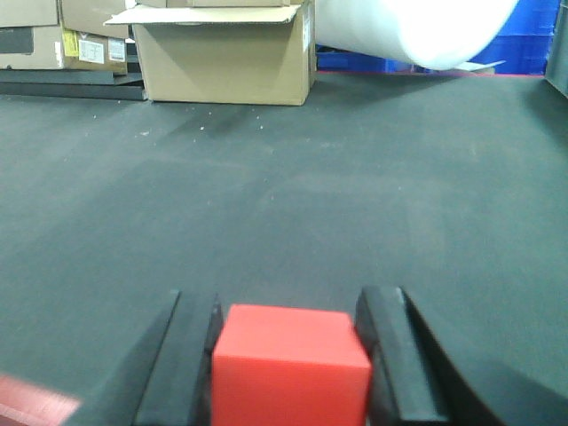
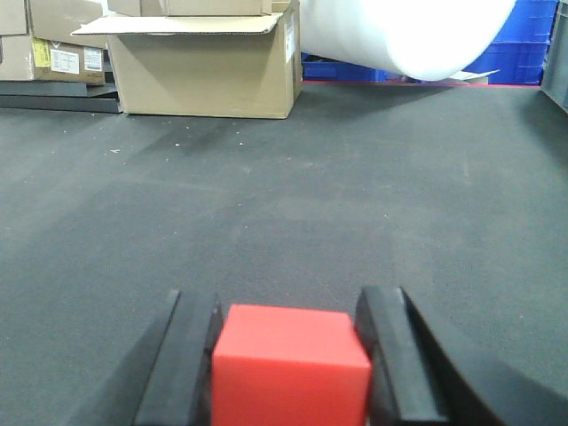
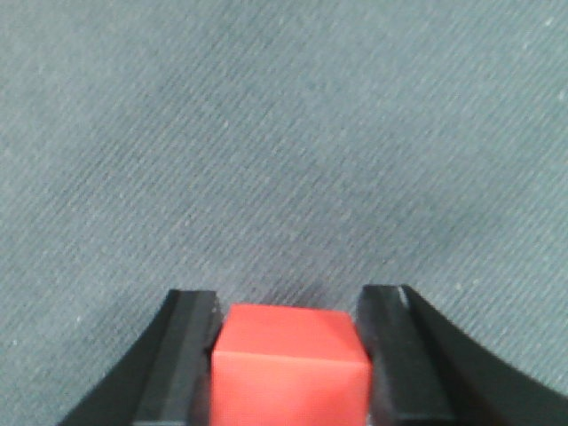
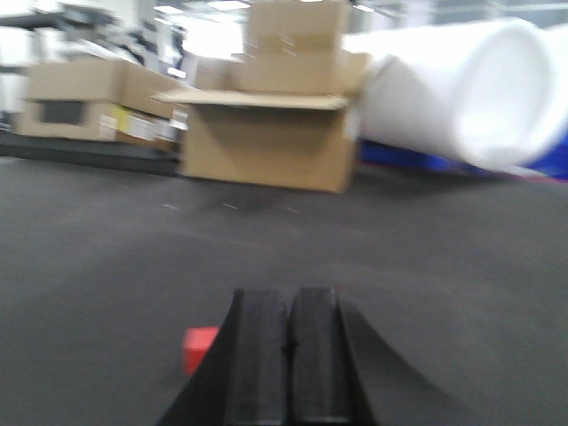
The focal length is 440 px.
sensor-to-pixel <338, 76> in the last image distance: 104cm.
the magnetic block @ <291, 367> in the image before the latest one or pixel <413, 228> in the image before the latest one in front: The magnetic block @ <291, 367> in the image before the latest one.
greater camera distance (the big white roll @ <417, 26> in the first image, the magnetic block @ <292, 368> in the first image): The big white roll.
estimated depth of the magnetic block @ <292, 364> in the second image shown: 9cm.
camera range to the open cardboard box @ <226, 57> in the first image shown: 112cm.
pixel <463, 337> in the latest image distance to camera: 51cm.
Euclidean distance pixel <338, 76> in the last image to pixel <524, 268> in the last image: 58cm.
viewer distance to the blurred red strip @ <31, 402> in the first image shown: 41cm.
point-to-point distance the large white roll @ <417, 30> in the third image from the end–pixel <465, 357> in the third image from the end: 107cm.
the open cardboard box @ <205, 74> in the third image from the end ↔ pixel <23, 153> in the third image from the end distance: 44cm.
